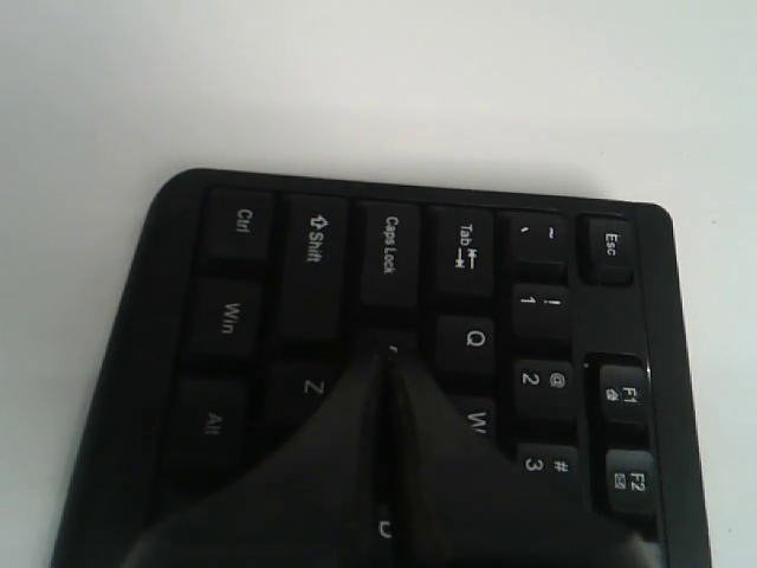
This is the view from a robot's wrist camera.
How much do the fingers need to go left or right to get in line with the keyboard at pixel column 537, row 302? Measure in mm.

right: 38

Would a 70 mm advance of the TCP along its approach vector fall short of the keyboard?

nope

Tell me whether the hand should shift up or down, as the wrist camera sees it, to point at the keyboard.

up

